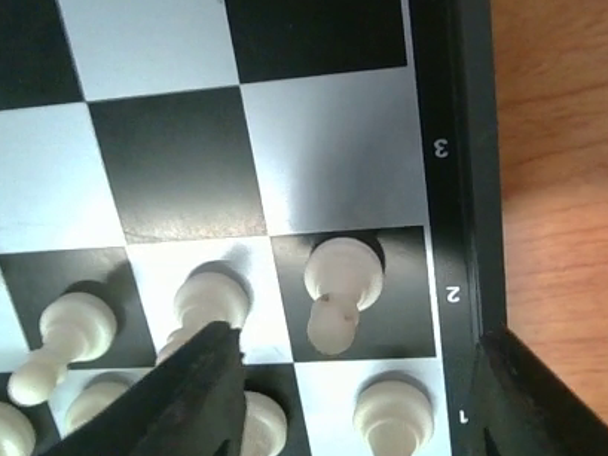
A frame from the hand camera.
Compute the displacement from the fingertips to the board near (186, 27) in the end-effector frame.
Options: 3.3 centimeters to the left, 4.7 centimeters up, 3.4 centimeters forward | 3.3 centimeters to the left, 4.7 centimeters down, 3.4 centimeters forward | 3.3 centimeters to the right, 4.7 centimeters down, 3.4 centimeters forward | 3.3 centimeters to the right, 4.7 centimeters up, 3.4 centimeters forward
3.3 centimeters to the left, 4.7 centimeters up, 3.4 centimeters forward
If the end effector travels 1 centimeter straight along where it's pointed, does it stop short of the round-headed cream-white pawn near (345, 269)?
Options: Yes | No
Yes
Find the left/right offset of the round-headed cream-white pawn near (345, 269) relative to the tips of the gripper.
0.4 centimeters to the left.
vertical distance from gripper axis to the round-headed cream-white pawn near (345, 269) (gripper frame)?
0.2 centimeters up.
